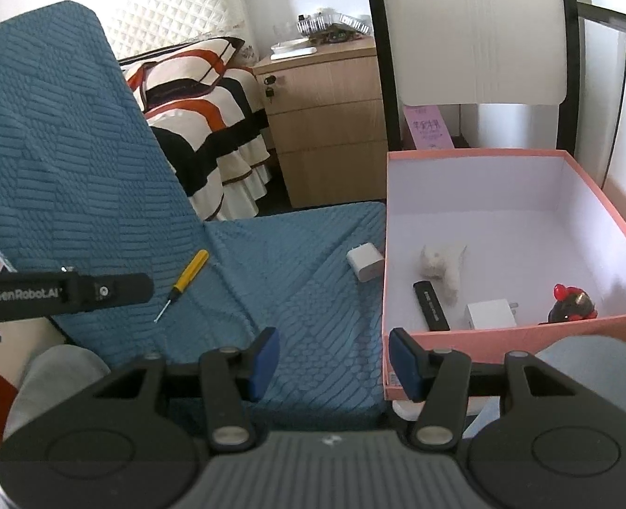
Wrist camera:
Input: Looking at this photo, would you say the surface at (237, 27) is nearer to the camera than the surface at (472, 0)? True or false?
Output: False
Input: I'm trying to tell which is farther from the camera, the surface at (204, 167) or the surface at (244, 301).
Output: surface at (204, 167)
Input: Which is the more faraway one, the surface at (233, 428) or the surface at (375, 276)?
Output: surface at (375, 276)
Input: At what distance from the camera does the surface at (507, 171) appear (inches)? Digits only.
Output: 18.9
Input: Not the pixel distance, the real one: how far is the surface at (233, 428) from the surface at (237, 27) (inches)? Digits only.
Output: 57.8
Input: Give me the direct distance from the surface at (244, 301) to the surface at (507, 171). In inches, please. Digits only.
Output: 18.1
